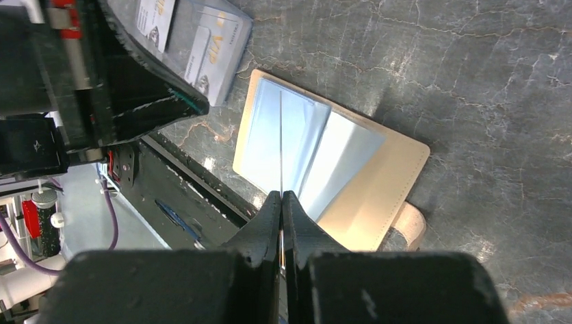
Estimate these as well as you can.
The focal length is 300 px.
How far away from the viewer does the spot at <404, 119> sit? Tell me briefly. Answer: Somewhere near 7.6 inches.
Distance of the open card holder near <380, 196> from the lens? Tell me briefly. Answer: Roughly 8.2 inches from the viewpoint.
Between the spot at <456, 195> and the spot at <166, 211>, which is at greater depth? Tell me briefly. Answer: Looks like the spot at <166, 211>.
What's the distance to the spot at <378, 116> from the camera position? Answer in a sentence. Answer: The depth is 8.0 inches.
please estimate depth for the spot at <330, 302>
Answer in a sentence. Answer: That's 1.2 inches.
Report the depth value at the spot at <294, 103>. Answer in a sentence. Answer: That's 9.1 inches.
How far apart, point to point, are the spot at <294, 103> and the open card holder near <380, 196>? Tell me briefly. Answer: Approximately 3.8 inches.
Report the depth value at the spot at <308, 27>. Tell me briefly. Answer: Maybe 8.8 inches.
